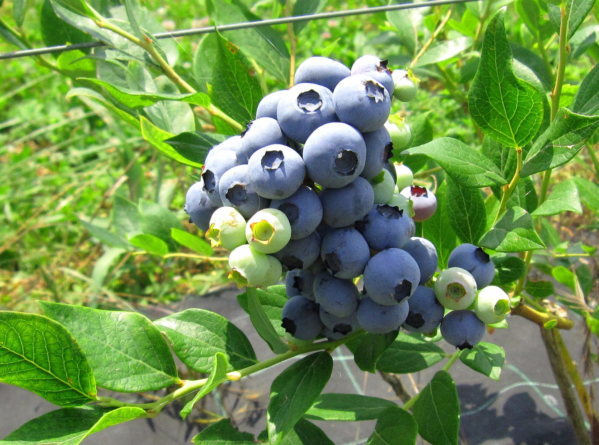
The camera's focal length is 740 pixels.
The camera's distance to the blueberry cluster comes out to 193 mm.
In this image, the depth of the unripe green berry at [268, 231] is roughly 184 mm.
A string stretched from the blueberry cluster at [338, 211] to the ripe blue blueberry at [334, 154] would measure 17 mm.
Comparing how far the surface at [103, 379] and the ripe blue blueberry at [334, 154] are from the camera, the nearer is the ripe blue blueberry at [334, 154].
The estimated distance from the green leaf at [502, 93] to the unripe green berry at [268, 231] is 81 mm.
